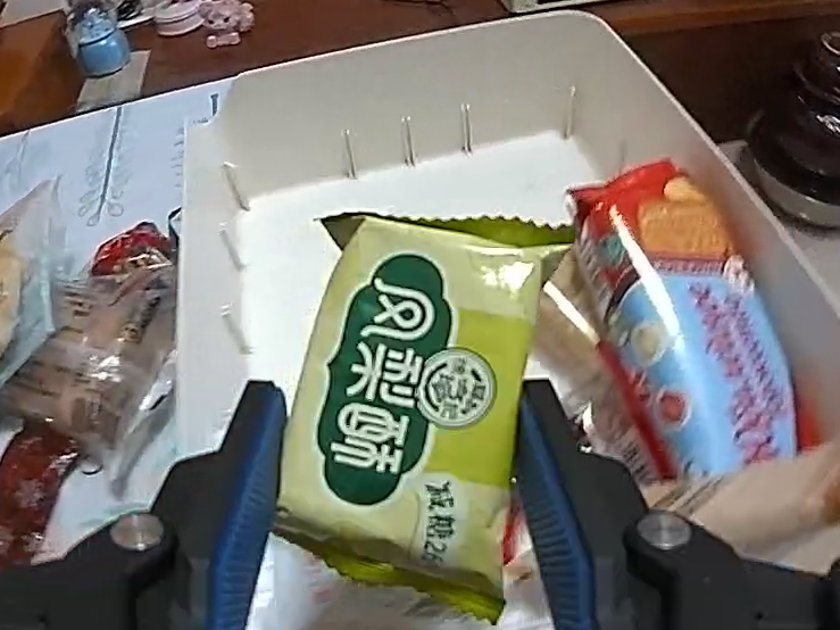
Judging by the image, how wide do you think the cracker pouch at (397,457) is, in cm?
Around 3.7 cm across.
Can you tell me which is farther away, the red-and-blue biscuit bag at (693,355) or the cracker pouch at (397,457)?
The red-and-blue biscuit bag lies farther out.
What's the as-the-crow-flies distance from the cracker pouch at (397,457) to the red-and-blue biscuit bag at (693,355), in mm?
They're about 182 mm apart.
